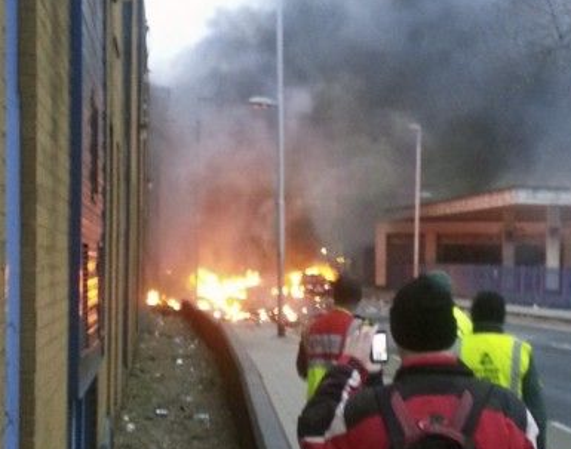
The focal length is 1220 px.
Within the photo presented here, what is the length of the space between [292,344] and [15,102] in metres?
19.2

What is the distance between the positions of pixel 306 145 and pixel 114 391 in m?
27.4

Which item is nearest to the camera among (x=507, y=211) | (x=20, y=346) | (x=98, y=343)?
(x=20, y=346)

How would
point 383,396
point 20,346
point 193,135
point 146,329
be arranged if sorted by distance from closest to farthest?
point 383,396
point 20,346
point 146,329
point 193,135

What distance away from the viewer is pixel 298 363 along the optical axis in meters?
5.49

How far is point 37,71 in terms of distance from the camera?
13.1ft

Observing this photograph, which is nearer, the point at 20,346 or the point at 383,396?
the point at 383,396

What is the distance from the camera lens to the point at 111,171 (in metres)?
10.1

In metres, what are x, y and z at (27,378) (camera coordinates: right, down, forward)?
(-0.81, 0.49, 3.87)

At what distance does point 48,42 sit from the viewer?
171 inches

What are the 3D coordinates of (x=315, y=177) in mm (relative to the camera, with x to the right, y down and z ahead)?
(941, -1499, 38553)

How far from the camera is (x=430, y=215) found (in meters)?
54.0

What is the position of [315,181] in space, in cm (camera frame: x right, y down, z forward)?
(95, -137, 3877)

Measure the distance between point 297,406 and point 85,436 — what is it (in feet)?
17.8

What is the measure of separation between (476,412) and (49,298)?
7.23 feet

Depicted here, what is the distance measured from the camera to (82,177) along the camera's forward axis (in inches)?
228

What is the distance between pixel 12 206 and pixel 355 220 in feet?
127

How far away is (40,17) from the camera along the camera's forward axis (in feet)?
13.5

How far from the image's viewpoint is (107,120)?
902cm

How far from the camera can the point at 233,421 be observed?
1110cm

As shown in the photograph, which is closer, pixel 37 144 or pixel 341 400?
pixel 341 400

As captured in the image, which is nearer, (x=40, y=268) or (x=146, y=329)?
(x=40, y=268)

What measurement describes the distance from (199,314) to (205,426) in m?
11.7
